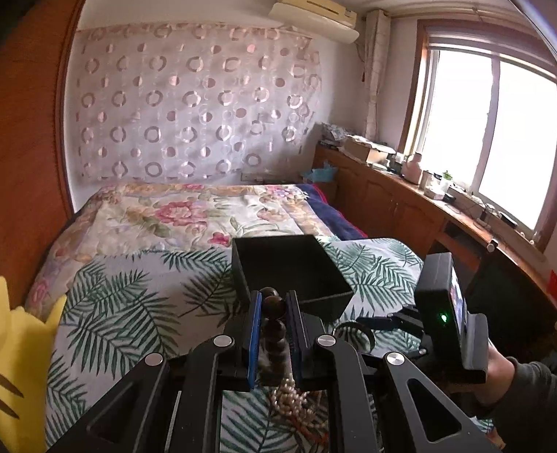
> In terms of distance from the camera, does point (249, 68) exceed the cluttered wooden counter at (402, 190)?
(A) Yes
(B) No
(A) Yes
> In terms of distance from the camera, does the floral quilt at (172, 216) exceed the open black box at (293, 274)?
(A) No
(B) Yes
(B) Yes
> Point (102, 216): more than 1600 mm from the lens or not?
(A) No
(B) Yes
(A) No
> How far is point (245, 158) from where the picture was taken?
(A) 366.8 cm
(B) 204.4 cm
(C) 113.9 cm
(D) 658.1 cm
(B) 204.4 cm
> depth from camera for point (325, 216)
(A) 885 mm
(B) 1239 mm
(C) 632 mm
(B) 1239 mm
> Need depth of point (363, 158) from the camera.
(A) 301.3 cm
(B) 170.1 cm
(B) 170.1 cm
